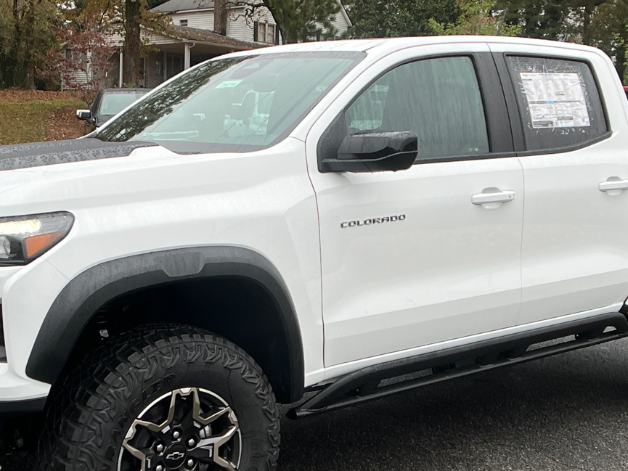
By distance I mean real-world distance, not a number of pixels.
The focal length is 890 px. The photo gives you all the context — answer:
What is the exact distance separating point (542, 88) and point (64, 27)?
34.9m

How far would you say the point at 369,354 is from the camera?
3543 millimetres

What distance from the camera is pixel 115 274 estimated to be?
9.27ft

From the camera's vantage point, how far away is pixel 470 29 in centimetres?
3393

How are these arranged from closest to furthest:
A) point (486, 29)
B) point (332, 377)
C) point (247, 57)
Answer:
1. point (332, 377)
2. point (247, 57)
3. point (486, 29)

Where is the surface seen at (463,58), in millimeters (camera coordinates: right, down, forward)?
(669, -792, 4036)

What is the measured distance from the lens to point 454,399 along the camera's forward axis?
16.8ft

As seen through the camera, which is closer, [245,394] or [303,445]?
[245,394]

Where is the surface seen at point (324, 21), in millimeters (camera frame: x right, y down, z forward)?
(303, -6078, 25578)

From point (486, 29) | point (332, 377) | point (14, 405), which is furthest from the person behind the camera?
point (486, 29)

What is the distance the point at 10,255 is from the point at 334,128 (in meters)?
1.34

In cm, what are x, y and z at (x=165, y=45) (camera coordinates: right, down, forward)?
(-735, -940, 4438)

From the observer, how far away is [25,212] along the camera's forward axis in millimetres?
2732

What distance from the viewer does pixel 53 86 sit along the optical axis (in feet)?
132

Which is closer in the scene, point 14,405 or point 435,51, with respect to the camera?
point 14,405

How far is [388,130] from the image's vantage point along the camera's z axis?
143 inches

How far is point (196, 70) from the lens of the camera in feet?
15.1

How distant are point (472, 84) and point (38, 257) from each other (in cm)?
216

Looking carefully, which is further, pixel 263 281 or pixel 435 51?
pixel 435 51

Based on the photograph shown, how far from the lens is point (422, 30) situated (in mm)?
49015

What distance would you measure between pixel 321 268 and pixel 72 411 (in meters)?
1.04

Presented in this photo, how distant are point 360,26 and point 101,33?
59.1 feet

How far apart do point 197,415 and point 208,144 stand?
1.14m
